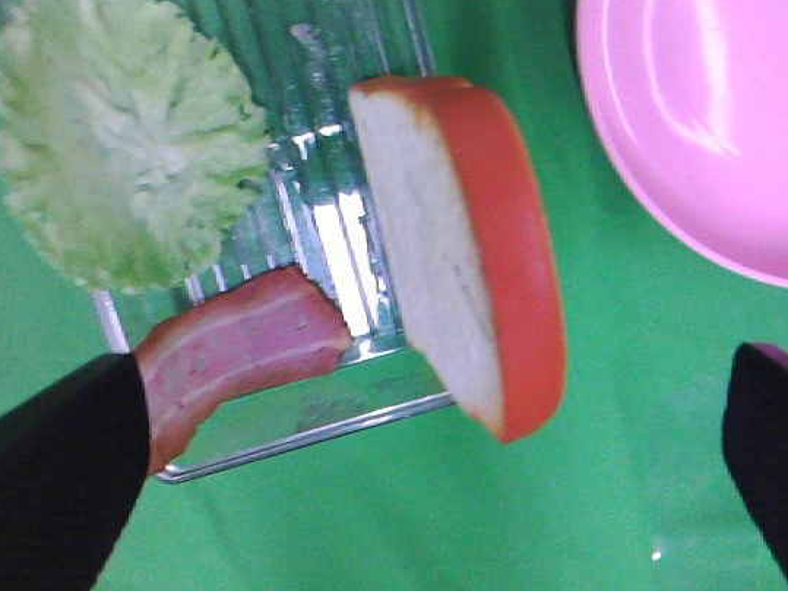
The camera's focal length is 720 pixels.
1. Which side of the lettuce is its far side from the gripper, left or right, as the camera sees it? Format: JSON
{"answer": "left"}
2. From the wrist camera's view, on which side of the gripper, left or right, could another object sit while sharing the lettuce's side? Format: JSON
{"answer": "left"}
